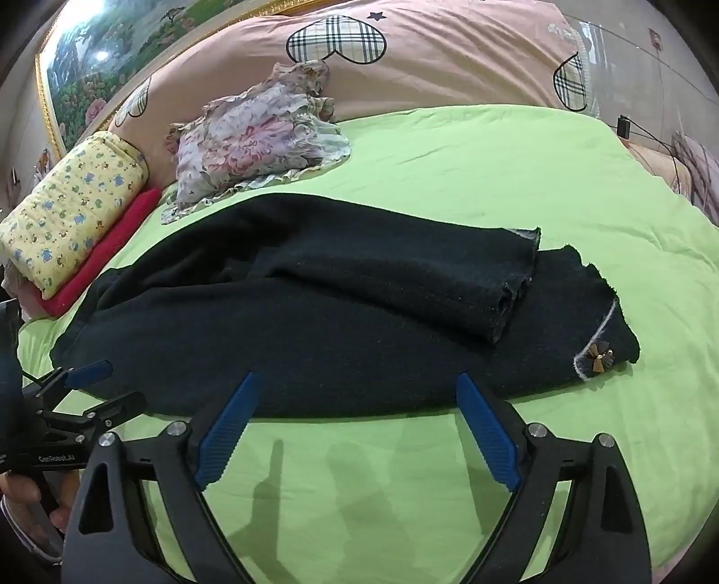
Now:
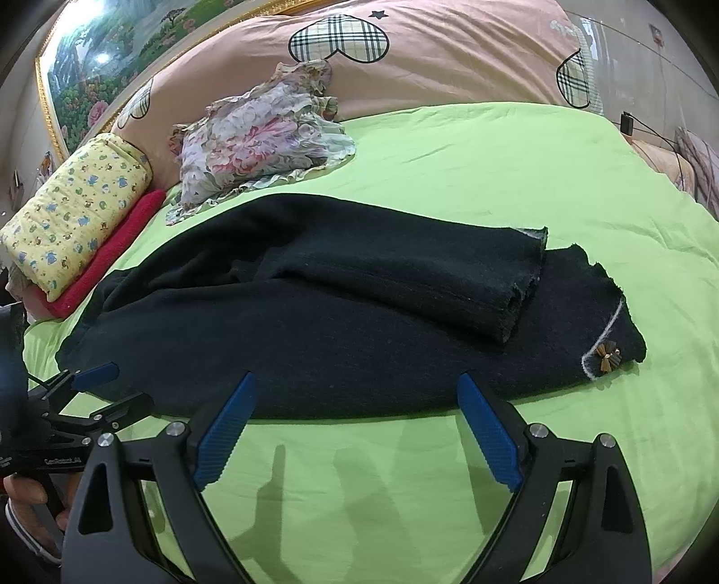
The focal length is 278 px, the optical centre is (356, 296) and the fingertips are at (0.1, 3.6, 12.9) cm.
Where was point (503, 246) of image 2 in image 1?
[495, 247]
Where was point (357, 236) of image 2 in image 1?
[350, 237]
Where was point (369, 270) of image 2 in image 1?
[362, 270]
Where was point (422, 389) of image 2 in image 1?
[414, 389]
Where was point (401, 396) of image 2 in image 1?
[392, 397]
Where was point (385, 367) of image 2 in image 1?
[377, 367]
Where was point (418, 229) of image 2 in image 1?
[411, 229]
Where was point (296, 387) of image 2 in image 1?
[287, 386]
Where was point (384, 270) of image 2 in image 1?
[377, 271]
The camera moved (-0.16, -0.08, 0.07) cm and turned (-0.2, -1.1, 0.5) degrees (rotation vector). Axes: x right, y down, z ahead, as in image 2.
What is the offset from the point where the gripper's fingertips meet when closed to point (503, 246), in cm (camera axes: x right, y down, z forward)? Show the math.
Same point in image 1: (495, 247)
Lens distortion: too large to triangulate
Estimated depth ≈ 17.1 cm
Right of the camera ≈ 10.1 cm
Down from the camera ≈ -3.4 cm
From the fingertips = (right, down, depth) - fingertips = (10.1, -3.4, 17.1) - (0.1, 3.6, 12.9) = (10.0, -7.0, 4.2) cm
Between the fingers? no
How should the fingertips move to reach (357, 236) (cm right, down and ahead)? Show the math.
Same point in image 1: (350, 237)
Lens distortion: small
Without the rotation = (350, 237) rotated by (0.2, 1.1, -0.5) degrees = (355, 236)
Parallax in x = 355 - 357 = -2 px, too small to triangulate
Estimated depth ≈ 24.9 cm
Right of the camera = (x - centre x) · depth / focal length = (357 - 356) · 24.9 / 278 = 0.1 cm
Down from the camera = (y - centre y) · depth / focal length = (236 - 296) · 24.9 / 278 = -5.4 cm
From the fingertips = (right, down, depth) - fingertips = (0.1, -5.4, 24.9) - (0.1, 3.6, 12.9) = (0.0, -9.0, 12.0) cm
Between the fingers? no
